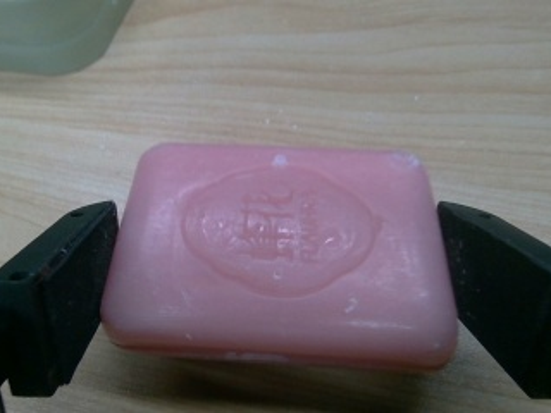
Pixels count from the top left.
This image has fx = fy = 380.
range to pixel <400, 214> (mm) = 84
pixel <541, 143> or the pink soap bar @ <278, 253> farther away = pixel <541, 143>
pixel <138, 36> z-depth (mm) = 161
lens-to-pixel <297, 61> distance (mm) = 156
which nearer pixel <88, 45> vs pixel <105, 248> = pixel <105, 248>
pixel <498, 124> z distance from camera (mm) = 143
pixel <105, 248> / the pink soap bar @ <278, 253> distance (mm) = 38
straight-line distance pixel <138, 36> to pixel <88, 45> (mm) = 23
